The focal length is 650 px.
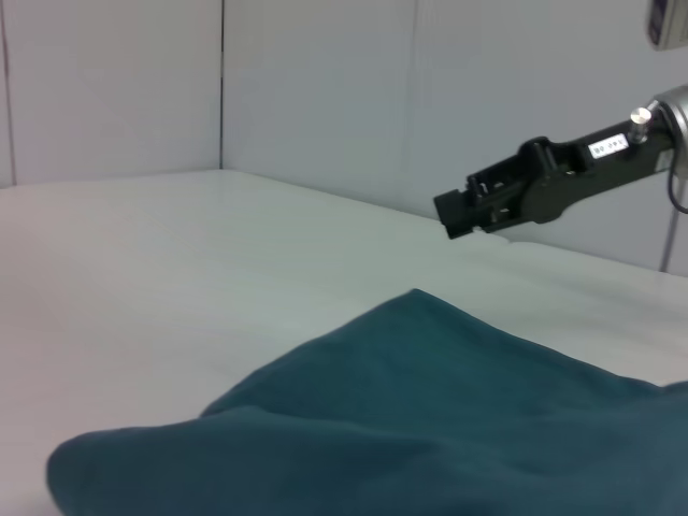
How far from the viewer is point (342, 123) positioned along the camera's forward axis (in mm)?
1043

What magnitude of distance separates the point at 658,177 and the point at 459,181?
261 millimetres

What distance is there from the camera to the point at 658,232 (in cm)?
77.7

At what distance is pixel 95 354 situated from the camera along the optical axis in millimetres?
449

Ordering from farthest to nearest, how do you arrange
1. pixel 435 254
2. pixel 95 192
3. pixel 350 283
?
pixel 95 192 > pixel 435 254 > pixel 350 283

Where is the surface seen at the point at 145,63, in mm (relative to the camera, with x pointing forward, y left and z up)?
(1041, 301, 313)

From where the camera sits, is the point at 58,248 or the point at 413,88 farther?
the point at 413,88

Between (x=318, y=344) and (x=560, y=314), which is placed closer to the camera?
(x=318, y=344)

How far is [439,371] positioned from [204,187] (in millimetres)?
668

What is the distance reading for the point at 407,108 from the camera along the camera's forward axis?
0.962m

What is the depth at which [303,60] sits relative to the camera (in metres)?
1.063

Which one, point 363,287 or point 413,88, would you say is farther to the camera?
point 413,88

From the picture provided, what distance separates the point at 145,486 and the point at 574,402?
268 mm

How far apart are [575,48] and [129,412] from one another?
67.4 cm

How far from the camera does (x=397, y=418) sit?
1.280 feet

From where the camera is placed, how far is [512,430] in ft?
1.248

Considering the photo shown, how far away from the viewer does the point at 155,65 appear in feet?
3.463

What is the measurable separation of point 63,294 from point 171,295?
86mm

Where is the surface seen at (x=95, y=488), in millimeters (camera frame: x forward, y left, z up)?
(308, 113, -106)

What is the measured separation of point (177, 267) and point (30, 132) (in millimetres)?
435

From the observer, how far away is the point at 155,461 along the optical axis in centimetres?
32.3

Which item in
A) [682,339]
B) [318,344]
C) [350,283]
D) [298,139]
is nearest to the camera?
[318,344]

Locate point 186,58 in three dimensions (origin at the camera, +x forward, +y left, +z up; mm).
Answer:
(1100, 251, 341)
